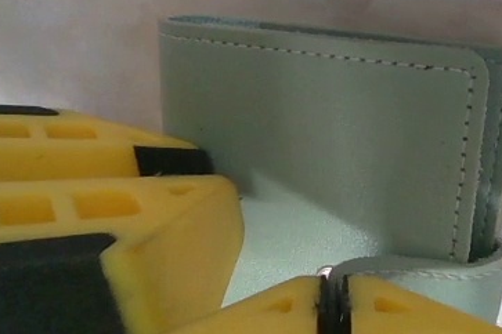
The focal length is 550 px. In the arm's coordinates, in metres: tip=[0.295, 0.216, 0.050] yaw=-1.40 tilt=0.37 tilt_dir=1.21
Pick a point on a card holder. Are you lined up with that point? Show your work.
Card holder: pixel (363, 144)
Where the gripper would land: (365, 249)
Offset right in the image ~ -0.001 m
Offset up in the image ~ 0.023 m
Image right, in the arm's axes = (cos(yaw), sin(yaw)) = (cos(-1.40), sin(-1.40)) = (0.170, -0.985)
Image up, in the arm's axes = (-sin(yaw), cos(yaw)) = (0.985, 0.170)
Move = offset right * image right + offset up * image up = -0.001 * (0.170, -0.985) + 0.023 * (0.985, 0.170) = (0.022, 0.005) m
New position = tip + move = (0.295, 0.216) + (0.022, 0.005) = (0.317, 0.221) m
Distance to move = sqrt(0.022**2 + 0.005**2) = 0.023 m
Lined up (within 0.02 m)? 0.023 >= 0.02, so no
